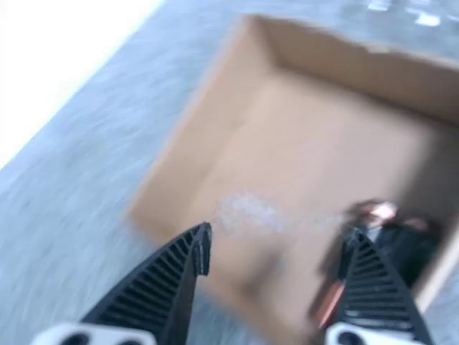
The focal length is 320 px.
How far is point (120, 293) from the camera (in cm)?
8.6
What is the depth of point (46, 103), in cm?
33.1
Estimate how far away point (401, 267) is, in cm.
16.0
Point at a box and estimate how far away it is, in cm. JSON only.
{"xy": [308, 122], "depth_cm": 21.9}
